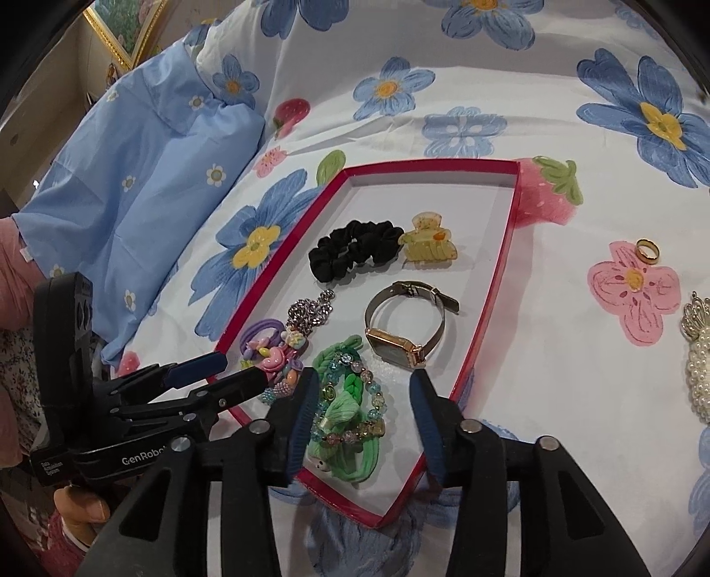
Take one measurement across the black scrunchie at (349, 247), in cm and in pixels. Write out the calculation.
Physical size ≈ 8.8 cm
Opposite edges: (309, 263), (403, 230)
Size in pixels = sqrt((403 - 309)^2 + (263 - 230)^2) = 100 px
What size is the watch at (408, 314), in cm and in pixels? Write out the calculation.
Physical size ≈ 5.9 cm
Opposite edges: (381, 357), (428, 284)
Size in pixels = sqrt((428 - 381)^2 + (357 - 284)^2) = 87 px
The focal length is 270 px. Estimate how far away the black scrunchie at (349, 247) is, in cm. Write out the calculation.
Depth = focal length * physical size / size in pixels = 270 * 8.8 / 100 = 23.8 cm
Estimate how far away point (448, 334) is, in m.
0.170
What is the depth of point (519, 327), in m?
0.145
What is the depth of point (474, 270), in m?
0.186
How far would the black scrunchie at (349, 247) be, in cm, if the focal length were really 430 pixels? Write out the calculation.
Depth = focal length * physical size / size in pixels = 430 * 8.8 / 100 = 37.8 cm
